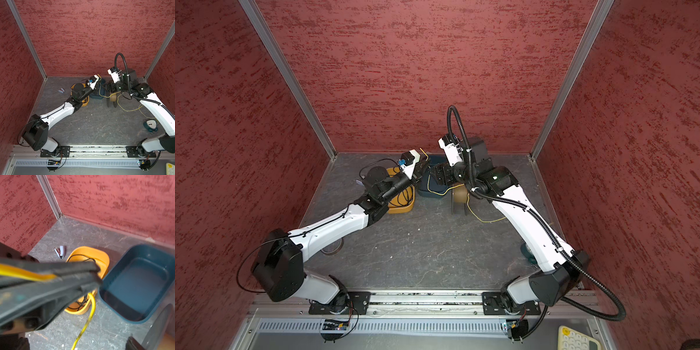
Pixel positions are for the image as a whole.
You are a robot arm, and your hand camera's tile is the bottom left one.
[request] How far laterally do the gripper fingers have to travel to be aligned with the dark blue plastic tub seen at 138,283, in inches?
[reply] 8.9in to the right.
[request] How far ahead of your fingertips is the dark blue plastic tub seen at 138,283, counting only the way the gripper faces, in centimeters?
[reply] About 30.7cm.
